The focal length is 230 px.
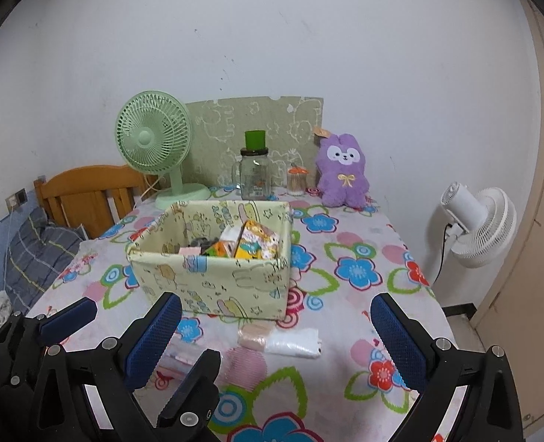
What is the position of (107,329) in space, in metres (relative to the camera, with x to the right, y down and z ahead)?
(-0.236, 0.150, 0.235)

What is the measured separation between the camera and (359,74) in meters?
0.534

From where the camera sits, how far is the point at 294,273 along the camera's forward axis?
35.1cm

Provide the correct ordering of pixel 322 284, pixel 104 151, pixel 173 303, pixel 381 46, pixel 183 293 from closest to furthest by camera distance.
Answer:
pixel 173 303 < pixel 183 293 < pixel 322 284 < pixel 381 46 < pixel 104 151

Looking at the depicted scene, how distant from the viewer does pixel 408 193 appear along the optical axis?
680 mm

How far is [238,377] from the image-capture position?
19.9cm

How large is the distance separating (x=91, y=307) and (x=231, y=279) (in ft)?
0.486

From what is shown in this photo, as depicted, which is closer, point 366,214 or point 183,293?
point 183,293

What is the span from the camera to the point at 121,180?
72.2 cm

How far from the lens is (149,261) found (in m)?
0.231

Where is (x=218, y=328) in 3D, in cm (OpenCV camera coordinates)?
(-6.8, 13.4, 25.8)

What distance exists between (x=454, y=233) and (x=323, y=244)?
1.620ft

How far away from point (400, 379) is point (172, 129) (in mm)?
596

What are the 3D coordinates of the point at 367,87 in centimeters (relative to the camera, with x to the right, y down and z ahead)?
(27.9, -39.8, 54.9)

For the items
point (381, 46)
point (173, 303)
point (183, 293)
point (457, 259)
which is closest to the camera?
point (173, 303)

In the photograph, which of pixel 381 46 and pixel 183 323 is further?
pixel 381 46

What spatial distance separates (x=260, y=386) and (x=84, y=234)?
1.088 m

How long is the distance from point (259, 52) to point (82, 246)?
0.879 meters

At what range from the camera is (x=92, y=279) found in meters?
0.323

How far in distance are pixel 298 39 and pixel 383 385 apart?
775mm

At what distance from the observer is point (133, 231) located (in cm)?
48.1

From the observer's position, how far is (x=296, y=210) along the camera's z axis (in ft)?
1.820

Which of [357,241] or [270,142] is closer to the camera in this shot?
[357,241]
